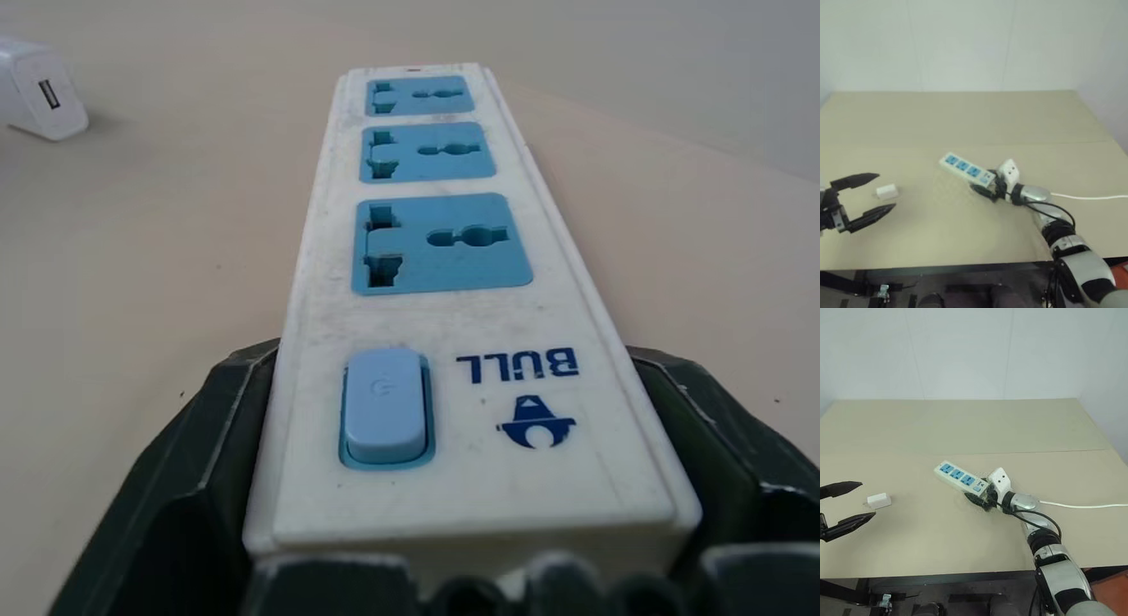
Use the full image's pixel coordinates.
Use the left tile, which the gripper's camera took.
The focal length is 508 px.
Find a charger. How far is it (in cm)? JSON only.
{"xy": [39, 104], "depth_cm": 22.2}
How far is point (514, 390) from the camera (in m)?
0.070
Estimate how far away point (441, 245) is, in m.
0.102
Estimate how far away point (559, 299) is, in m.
0.084
